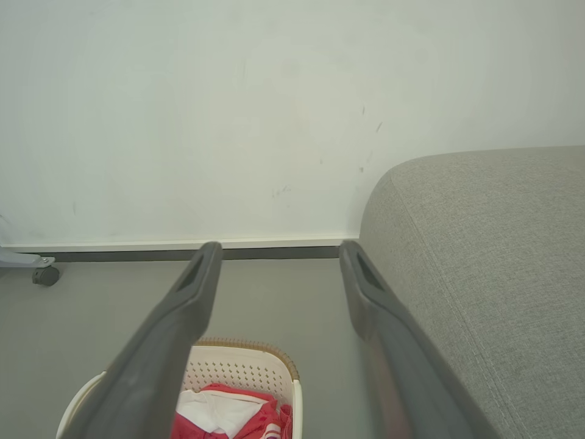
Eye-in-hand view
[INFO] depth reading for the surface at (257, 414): 42.6 cm
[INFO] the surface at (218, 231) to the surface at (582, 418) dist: 74.0 cm
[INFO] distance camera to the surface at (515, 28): 51.3 cm
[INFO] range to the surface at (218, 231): 79.2 cm
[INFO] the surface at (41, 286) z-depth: 82.2 cm
